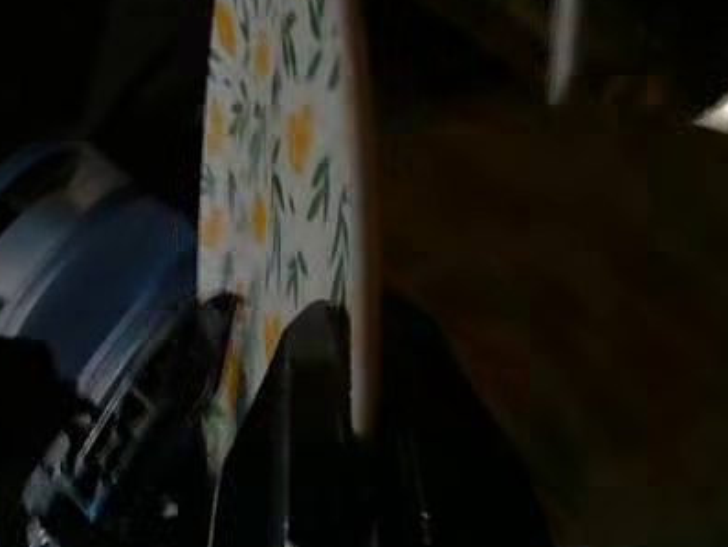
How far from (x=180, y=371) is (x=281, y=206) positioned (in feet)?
0.281

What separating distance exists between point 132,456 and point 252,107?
0.105 metres

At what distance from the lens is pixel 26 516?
0.215 metres

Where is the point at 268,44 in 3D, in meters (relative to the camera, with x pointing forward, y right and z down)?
(0.157, -0.021, -0.050)

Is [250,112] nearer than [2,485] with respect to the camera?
Yes

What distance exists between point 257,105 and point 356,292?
0.326 ft

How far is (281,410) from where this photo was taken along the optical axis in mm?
79

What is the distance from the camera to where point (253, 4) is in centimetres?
16.6

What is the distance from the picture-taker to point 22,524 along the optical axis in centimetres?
21.5

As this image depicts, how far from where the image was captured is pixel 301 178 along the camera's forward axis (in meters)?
0.141

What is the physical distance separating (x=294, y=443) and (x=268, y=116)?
0.100m

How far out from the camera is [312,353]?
0.084 meters

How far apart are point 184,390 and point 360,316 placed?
0.502 ft

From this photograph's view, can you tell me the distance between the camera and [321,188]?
5.05 inches

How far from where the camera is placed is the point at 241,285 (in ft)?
0.730

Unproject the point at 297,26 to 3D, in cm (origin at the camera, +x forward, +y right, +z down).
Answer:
(13.6, -1.2, -4.7)

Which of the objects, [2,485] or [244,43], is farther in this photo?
[2,485]

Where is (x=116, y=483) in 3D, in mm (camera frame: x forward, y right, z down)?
(208, -70, 59)

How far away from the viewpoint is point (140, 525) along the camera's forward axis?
21.4 centimetres
